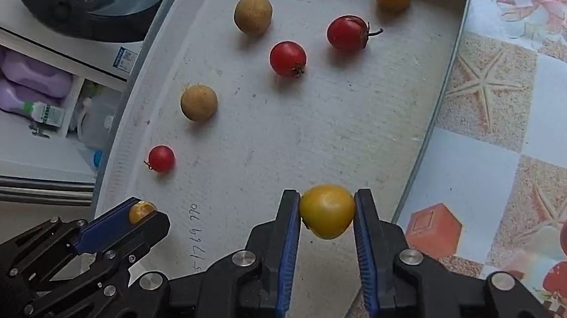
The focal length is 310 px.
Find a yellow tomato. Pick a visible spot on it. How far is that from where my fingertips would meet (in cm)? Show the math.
Where the fingertips would meet: pixel (327, 207), depth ≈ 12.9 cm
Yellow tomato: pixel (325, 206), depth ≈ 10.7 cm
Forward = object depth − fingertip depth = 10.7 − 12.9 = -2.2 cm
Right of the fingertips ≈ -0.1 cm
Down from the fingertips ≈ -0.7 cm
Straight-line distance = √(forward² + right² + down²) = √((-2.2)² + (-0.1)² + (-0.7)²) = 2.3 cm
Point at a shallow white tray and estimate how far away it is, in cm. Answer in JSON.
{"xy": [356, 121], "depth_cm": 17.3}
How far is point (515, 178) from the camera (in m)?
0.142
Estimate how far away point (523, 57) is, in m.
0.152
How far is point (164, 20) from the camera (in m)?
0.209
